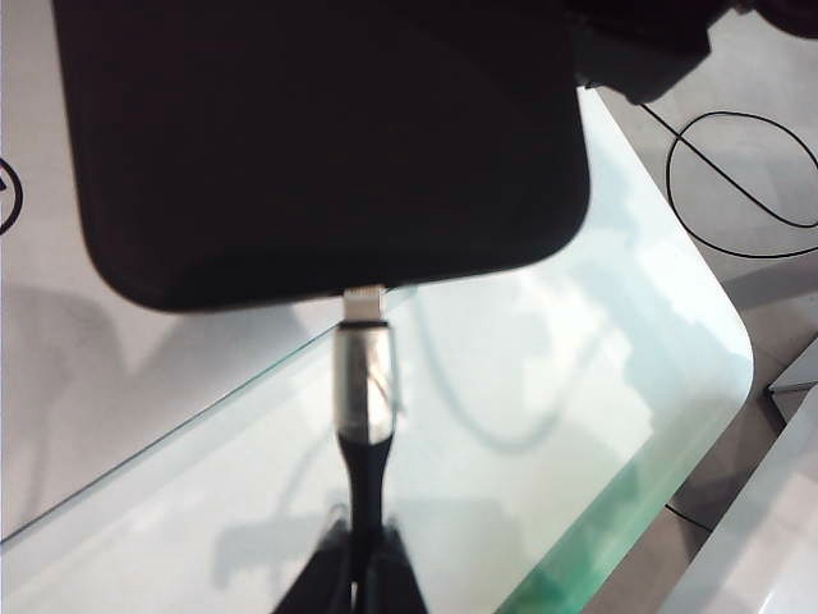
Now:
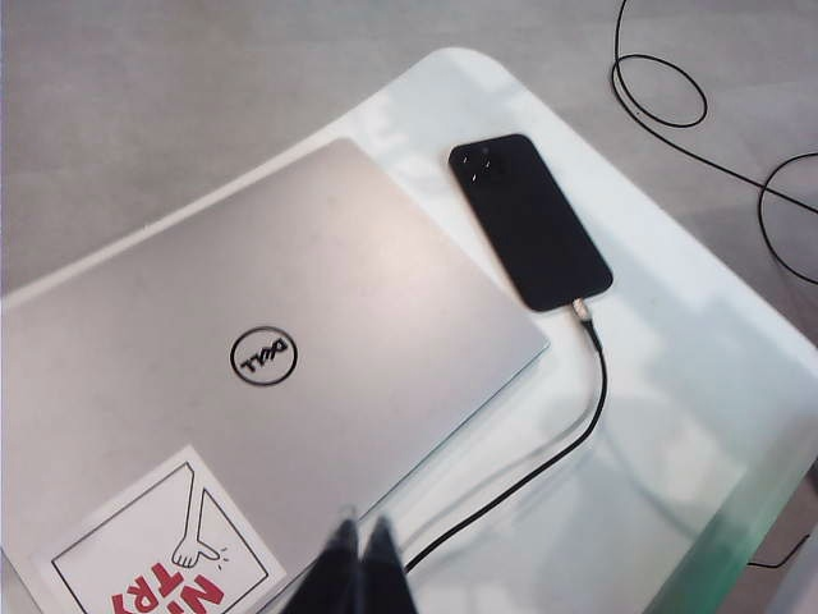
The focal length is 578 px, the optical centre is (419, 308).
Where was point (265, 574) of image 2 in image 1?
out of view
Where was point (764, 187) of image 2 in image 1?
[679, 136]
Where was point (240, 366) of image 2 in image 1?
out of view
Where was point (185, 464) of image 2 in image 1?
out of view
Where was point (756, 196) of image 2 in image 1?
[669, 143]
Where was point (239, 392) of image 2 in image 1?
out of view
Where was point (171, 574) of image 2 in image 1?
out of view
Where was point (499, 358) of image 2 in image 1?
hidden
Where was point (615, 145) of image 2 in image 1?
hidden
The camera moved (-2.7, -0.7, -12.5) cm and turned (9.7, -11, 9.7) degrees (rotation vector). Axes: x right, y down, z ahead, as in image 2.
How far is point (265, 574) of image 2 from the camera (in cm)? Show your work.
Match in image 1: out of view, so can't triangulate
Estimated depth ~ 30.9 cm
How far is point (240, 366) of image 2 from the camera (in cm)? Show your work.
Match in image 1: out of view, so can't triangulate
Estimated depth ~ 35.7 cm
